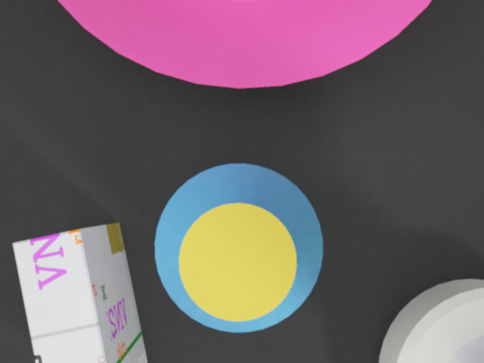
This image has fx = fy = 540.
the surface at (311, 28) or the bottle located at (238, 247) in front ... The bottle located at (238, 247)
depth diff the surface at (443, 346) - the surface at (225, 312) ... 108mm
depth of the surface at (374, 147) ... 283mm
dist the surface at (311, 28) to the bottle located at (238, 247) ... 169mm
the surface at (443, 346) / the surface at (162, 10) distance ... 212mm
range to the surface at (162, 10) ... 276mm
farther of the surface at (197, 314) and the surface at (352, 54) ... The surface at (352, 54)
